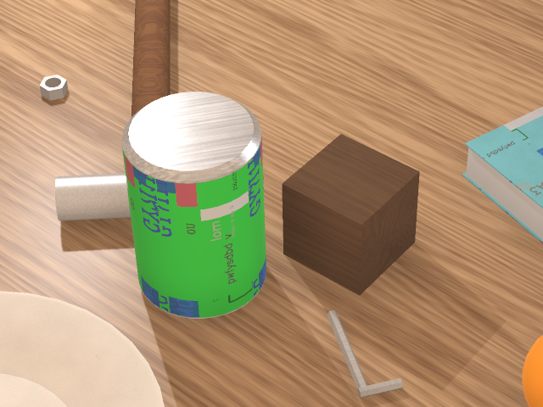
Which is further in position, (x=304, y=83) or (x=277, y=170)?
(x=304, y=83)

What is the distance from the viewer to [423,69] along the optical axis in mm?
946

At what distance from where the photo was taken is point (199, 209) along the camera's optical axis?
718 millimetres

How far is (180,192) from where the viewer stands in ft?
2.327

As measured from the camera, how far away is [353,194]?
0.770 m

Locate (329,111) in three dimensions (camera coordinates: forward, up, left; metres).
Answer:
(0.914, 0.061, -0.038)

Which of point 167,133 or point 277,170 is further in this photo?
point 277,170

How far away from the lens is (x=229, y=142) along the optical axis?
721 millimetres

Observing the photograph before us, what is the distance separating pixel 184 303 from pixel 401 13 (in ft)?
1.085

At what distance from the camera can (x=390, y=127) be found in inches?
35.45

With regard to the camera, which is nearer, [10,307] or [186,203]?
[186,203]

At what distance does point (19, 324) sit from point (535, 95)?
0.380 metres

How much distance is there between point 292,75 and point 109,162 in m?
0.147

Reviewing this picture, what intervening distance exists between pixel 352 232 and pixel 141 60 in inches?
9.23

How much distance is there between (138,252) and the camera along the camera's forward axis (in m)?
0.766

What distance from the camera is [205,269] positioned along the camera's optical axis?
74.7 centimetres

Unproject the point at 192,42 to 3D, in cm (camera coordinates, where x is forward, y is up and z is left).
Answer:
(97.5, 11.3, 5.6)
